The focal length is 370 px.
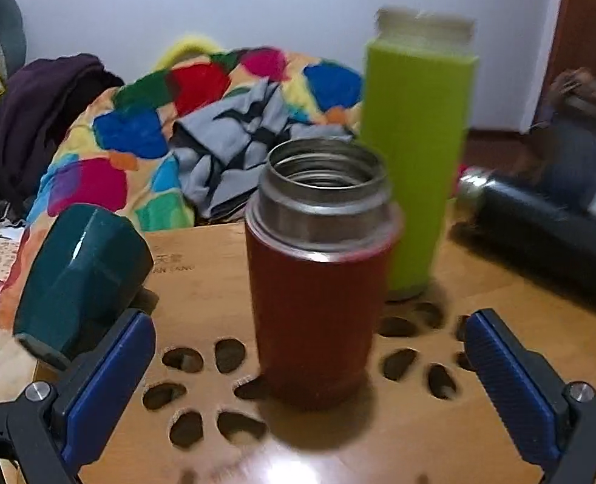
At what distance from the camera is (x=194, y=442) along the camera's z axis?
0.17m

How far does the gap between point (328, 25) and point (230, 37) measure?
49.2 cm

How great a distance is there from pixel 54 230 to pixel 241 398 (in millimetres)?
146

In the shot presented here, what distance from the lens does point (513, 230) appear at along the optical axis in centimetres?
26.1

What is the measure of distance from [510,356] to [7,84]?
97.3 cm

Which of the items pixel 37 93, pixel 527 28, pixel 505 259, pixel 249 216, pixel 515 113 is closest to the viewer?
pixel 249 216

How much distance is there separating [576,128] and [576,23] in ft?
7.85

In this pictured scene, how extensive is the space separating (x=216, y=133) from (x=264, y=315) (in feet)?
1.80

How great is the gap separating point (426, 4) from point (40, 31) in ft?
6.62

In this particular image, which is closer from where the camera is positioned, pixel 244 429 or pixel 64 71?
pixel 244 429

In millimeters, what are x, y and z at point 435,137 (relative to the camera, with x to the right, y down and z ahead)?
(72, -54, 181)

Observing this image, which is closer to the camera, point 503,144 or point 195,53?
point 195,53

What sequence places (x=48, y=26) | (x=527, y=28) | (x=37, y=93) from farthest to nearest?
(x=527, y=28)
(x=48, y=26)
(x=37, y=93)

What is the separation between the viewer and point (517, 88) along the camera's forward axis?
2.09 meters

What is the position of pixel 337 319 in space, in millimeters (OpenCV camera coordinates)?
(15, 30, 141)

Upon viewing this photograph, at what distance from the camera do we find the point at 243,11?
59.39 inches

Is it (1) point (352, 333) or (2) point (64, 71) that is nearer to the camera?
(1) point (352, 333)

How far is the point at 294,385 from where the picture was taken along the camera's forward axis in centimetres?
17.3

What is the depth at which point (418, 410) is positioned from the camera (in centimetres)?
18.5

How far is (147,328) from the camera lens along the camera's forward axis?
0.356 ft

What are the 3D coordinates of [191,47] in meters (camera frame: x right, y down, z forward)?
(-0.522, -0.924, 1.565)

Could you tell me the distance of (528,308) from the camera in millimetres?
241

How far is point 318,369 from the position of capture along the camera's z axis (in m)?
0.16
